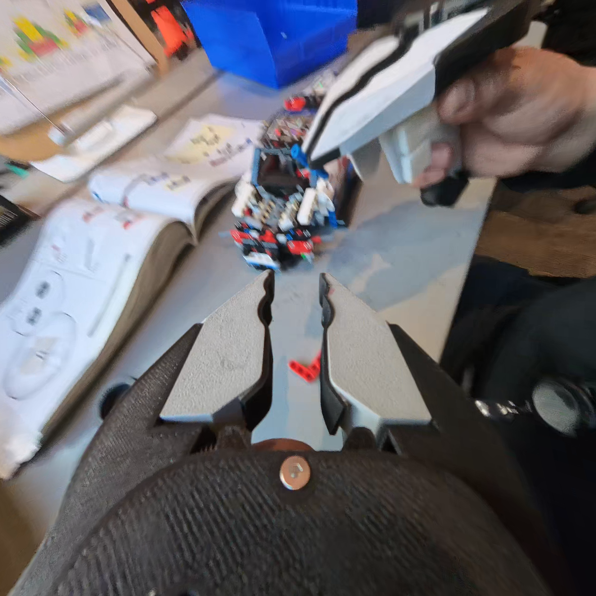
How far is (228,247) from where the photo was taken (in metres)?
0.296

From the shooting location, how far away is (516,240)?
0.997 m

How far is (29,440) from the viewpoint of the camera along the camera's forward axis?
0.679 ft

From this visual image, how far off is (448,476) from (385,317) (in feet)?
0.578

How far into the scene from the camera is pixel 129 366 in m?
0.240

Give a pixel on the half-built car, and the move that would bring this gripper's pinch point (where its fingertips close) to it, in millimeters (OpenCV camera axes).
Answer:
(283, 206), offset (-15, -82, 114)

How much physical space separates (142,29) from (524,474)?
771 mm

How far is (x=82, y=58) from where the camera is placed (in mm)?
384

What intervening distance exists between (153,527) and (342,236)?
10.42 inches

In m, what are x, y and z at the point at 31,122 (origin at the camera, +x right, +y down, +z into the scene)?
(-0.372, -0.245, 0.349)

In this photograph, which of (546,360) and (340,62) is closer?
(546,360)

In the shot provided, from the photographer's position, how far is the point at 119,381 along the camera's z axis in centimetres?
21.9

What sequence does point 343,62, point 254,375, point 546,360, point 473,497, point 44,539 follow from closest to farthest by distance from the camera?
point 473,497
point 254,375
point 546,360
point 44,539
point 343,62

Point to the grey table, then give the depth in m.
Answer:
(403, 245), 0.254 m

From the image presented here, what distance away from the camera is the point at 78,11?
382 mm

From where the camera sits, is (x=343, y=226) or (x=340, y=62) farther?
(x=340, y=62)

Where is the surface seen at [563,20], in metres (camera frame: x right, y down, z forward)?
(0.832, -0.872, 0.785)

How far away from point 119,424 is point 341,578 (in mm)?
57

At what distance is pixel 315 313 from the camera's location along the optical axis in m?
0.234
